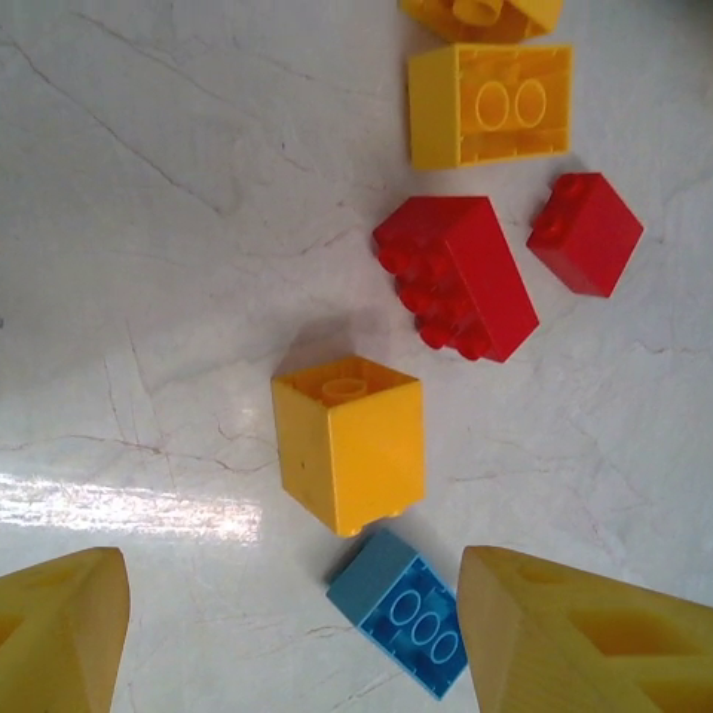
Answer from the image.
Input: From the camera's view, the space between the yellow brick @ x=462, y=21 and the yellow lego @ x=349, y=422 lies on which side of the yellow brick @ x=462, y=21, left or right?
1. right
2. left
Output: 2. left
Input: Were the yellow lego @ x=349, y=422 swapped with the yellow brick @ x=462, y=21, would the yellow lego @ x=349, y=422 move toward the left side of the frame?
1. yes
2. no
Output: 2. no
